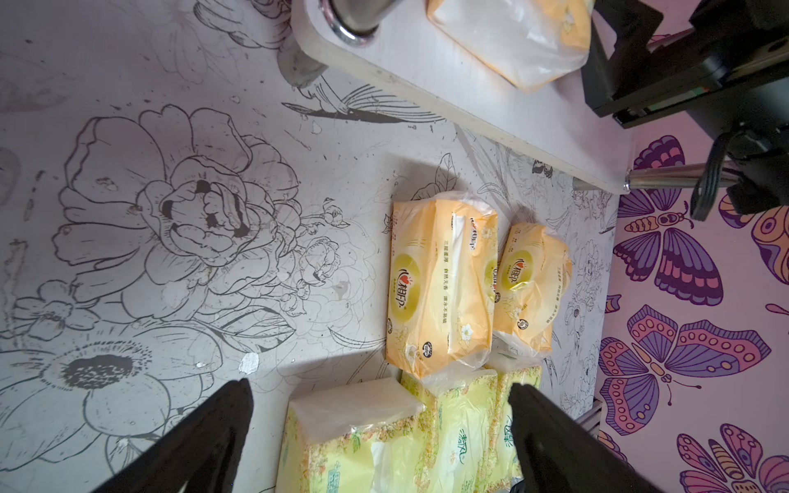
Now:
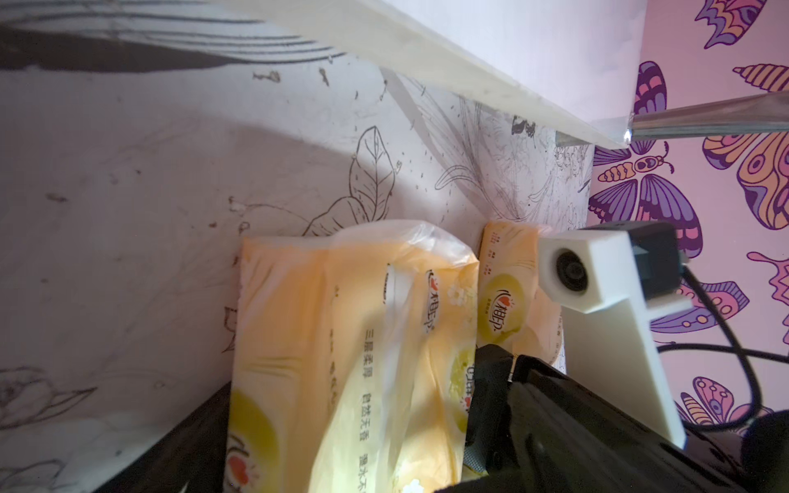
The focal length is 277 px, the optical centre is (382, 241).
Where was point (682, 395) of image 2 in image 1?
[710, 441]
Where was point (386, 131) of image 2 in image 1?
[454, 156]
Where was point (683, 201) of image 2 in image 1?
[703, 254]
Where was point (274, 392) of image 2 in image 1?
[407, 241]
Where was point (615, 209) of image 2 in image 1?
[640, 256]
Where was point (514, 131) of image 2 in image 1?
[534, 171]
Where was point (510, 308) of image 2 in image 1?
[523, 269]
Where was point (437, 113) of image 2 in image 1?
[482, 151]
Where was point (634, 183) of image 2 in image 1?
[657, 234]
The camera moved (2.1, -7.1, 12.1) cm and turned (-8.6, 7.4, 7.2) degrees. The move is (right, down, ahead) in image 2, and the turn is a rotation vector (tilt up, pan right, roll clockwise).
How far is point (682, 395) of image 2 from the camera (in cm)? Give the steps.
Same point in image 1: (710, 441)
Lens distortion: small, but non-square pixels can throw off triangulation
Depth by eye ≈ 47.9 cm
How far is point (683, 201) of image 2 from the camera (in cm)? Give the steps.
Same point in image 1: (703, 254)
Lens distortion: small
Without the rotation = (703, 254) rotated by (8.6, -7.4, -7.2) degrees = (630, 179)
Shift in x = 630 - 683 = -53 px
Pixels from centre = 630 - 382 = 248 px
Depth = (focal length × move right - pixels from centre × move ahead) / shift = (277 × 2.1 - 248 × 12.1) / (-53) = (581.7 - 3000.8) / (-53) = -2419.1 / (-53) = 45.6 cm
